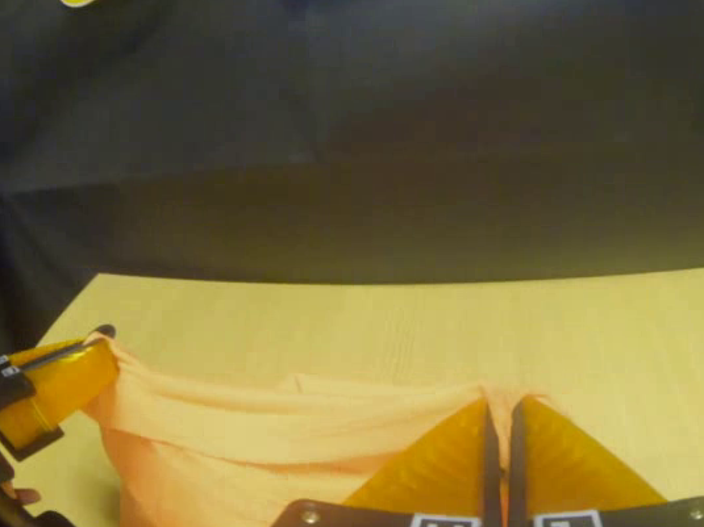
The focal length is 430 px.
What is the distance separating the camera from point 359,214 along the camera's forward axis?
1.340 ft

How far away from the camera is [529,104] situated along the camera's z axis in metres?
0.29

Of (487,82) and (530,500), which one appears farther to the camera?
(487,82)

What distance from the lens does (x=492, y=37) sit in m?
0.26

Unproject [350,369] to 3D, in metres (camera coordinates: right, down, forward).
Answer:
(-0.006, 0.111, 0.384)

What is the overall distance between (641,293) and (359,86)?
0.36 m

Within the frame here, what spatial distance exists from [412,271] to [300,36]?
288 mm

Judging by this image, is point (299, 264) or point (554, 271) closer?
point (554, 271)

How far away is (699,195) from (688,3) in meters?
0.21

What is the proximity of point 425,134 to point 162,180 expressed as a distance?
0.31 metres

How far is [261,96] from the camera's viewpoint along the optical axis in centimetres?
34.9

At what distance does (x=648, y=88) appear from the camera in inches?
9.66

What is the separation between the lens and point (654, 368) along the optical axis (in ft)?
0.94

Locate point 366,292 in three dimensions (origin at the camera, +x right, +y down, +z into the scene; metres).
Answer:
(0.015, 0.036, 0.470)

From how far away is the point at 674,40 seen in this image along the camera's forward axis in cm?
20.8

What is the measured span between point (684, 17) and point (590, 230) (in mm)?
248

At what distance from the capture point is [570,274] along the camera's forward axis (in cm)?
40.6

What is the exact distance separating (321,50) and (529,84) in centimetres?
17.3

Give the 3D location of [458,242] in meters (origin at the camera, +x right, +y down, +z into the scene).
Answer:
(0.105, -0.023, 0.407)

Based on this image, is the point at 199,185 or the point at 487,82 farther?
the point at 199,185

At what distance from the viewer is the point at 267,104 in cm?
35.3

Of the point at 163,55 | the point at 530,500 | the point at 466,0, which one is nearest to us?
the point at 530,500

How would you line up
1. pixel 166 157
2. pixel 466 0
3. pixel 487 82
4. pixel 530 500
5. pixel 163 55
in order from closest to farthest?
pixel 530 500 < pixel 466 0 < pixel 487 82 < pixel 163 55 < pixel 166 157
